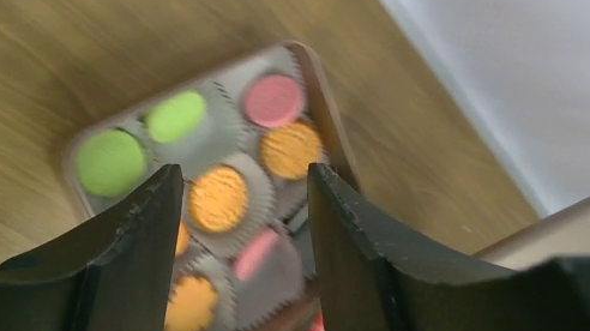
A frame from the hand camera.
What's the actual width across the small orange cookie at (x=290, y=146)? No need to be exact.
Something like 5 centimetres.
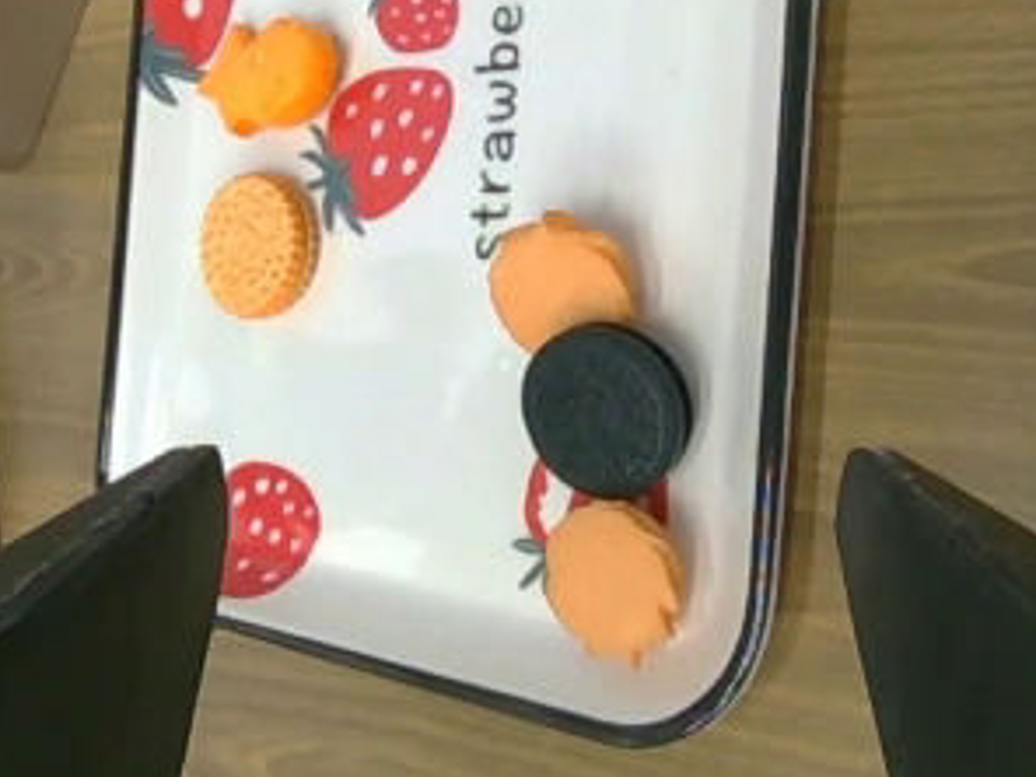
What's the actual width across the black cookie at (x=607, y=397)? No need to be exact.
Something like 5 centimetres.
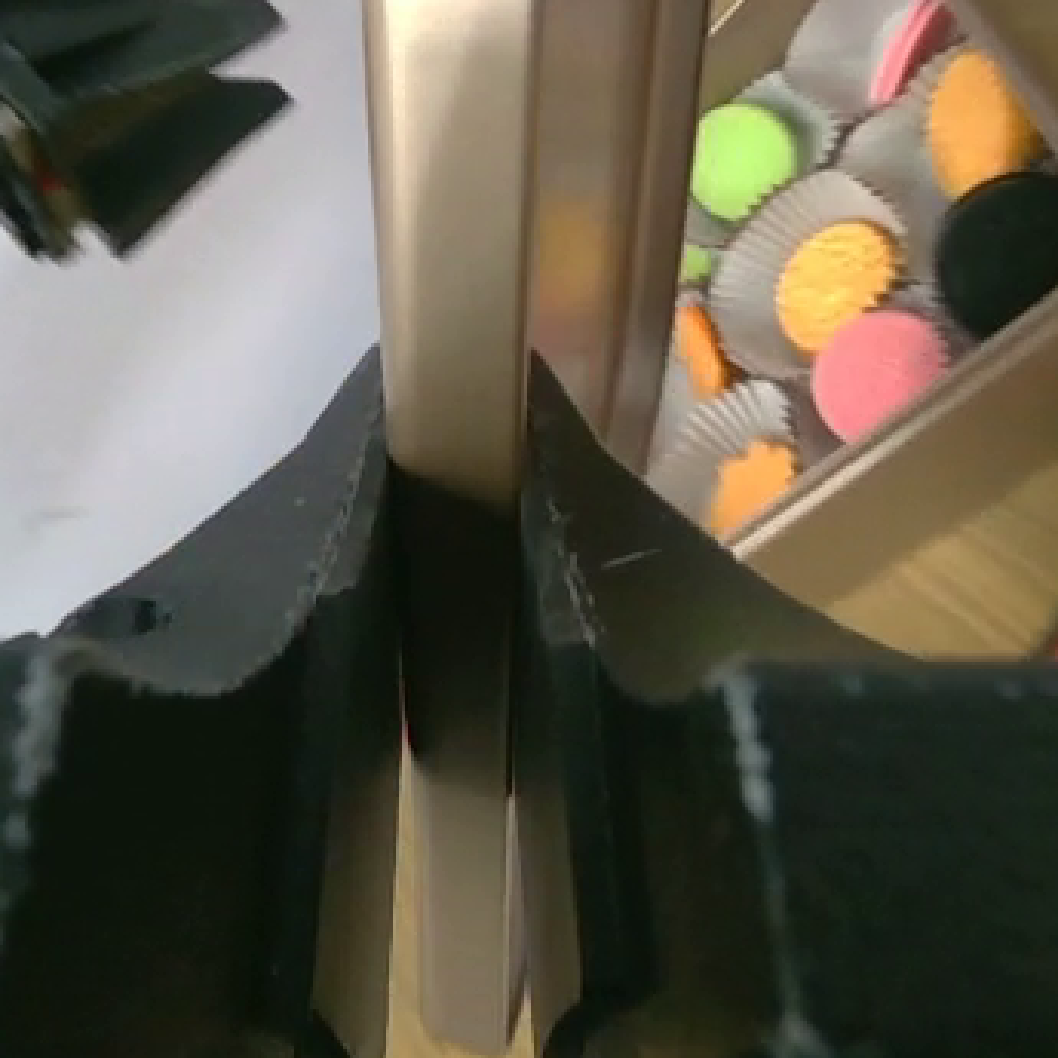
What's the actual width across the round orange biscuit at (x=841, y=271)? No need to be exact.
Something like 5 centimetres.
